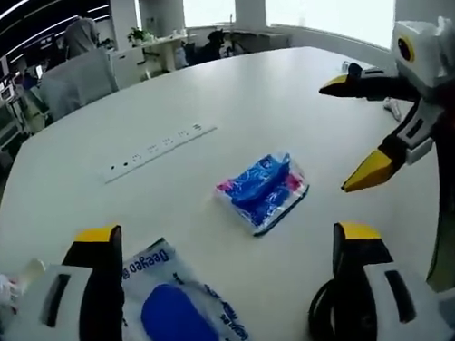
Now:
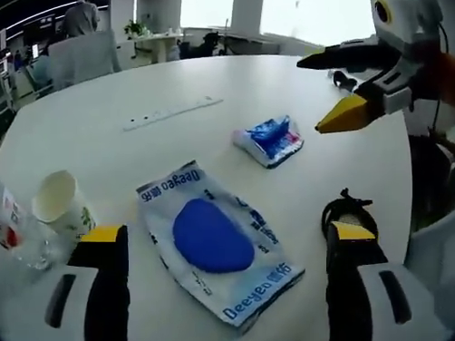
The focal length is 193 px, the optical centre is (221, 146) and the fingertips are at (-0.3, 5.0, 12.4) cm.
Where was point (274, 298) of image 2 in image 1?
out of view
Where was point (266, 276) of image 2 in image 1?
out of view
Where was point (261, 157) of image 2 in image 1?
[246, 225]
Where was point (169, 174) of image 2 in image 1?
[137, 254]
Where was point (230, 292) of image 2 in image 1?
out of view
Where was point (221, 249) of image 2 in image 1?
[185, 340]
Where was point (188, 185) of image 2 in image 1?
[156, 267]
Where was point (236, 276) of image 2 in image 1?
out of view
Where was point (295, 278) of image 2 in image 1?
out of view
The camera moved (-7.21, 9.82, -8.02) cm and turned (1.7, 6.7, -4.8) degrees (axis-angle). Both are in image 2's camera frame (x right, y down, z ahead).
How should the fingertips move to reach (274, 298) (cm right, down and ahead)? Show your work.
In image 1: out of view, so can't triangulate
Estimated depth ≈ 14.5 cm
Right of the camera ≈ 5.3 cm
Down from the camera ≈ 15.6 cm
Offset = (right, down, depth) − fingertips = (5.3, 15.6, 14.5) − (-0.3, 5.0, 12.4) = (5.6, 10.6, 2.1) cm
If I closed now, would that point be between the fingertips? no
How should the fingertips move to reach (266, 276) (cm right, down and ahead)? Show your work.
In image 1: out of view, so can't triangulate
Estimated depth ≈ 16.7 cm
Right of the camera ≈ 4.8 cm
Down from the camera ≈ 13.9 cm
Offset = (right, down, depth) − fingertips = (4.8, 13.9, 16.7) − (-0.3, 5.0, 12.4) = (5.1, 8.9, 4.3) cm
If I closed now, would that point be between the fingertips? no
